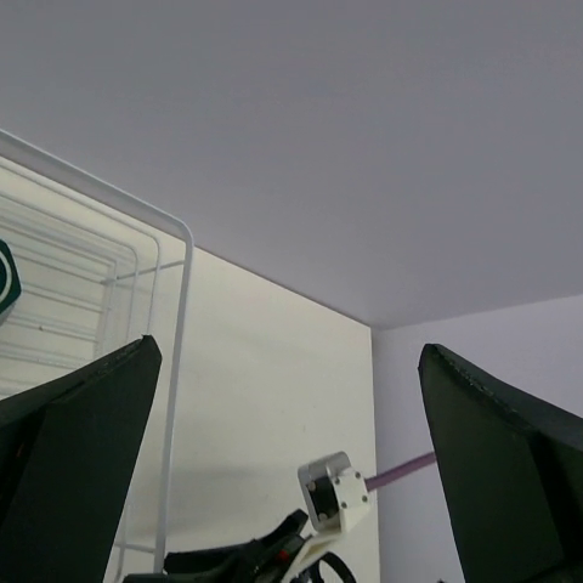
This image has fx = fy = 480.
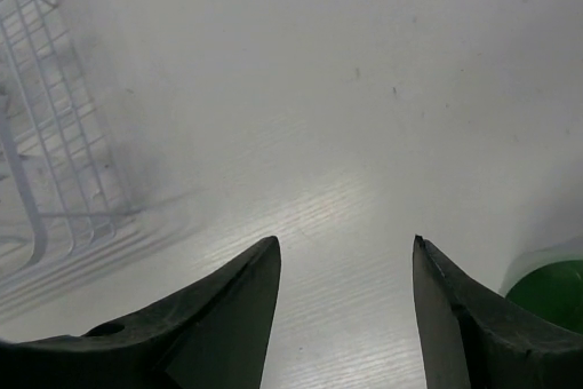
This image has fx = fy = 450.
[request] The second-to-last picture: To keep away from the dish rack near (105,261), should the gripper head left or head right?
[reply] right
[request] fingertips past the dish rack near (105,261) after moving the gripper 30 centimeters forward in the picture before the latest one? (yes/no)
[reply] Yes.
